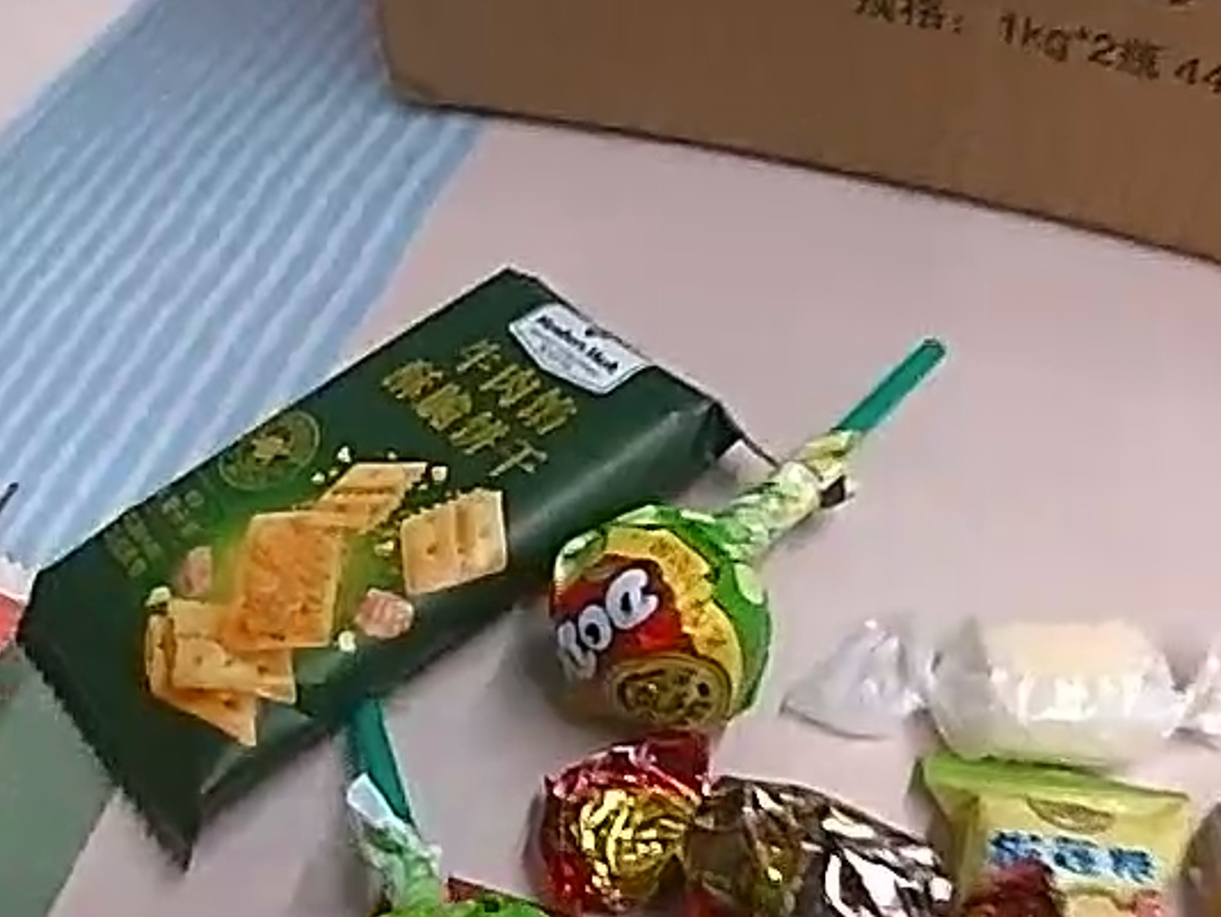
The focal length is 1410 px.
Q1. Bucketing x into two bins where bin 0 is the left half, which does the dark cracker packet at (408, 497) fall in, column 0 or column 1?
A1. Column 0.

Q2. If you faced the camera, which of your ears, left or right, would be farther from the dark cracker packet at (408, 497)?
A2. Left.

